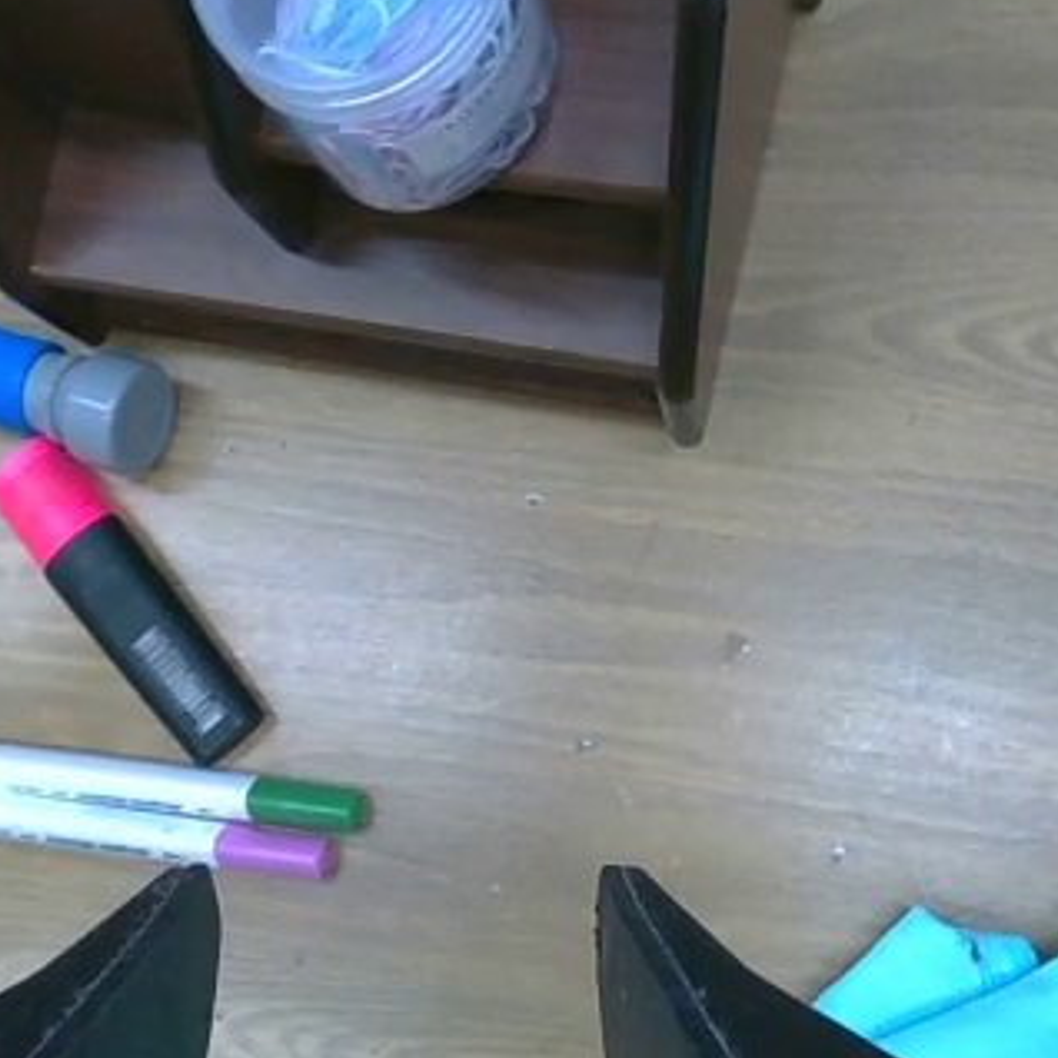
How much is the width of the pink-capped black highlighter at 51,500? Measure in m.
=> 0.026 m.
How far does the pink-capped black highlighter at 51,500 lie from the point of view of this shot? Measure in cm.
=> 36.9 cm.
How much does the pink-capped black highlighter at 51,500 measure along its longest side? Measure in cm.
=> 10.6 cm.
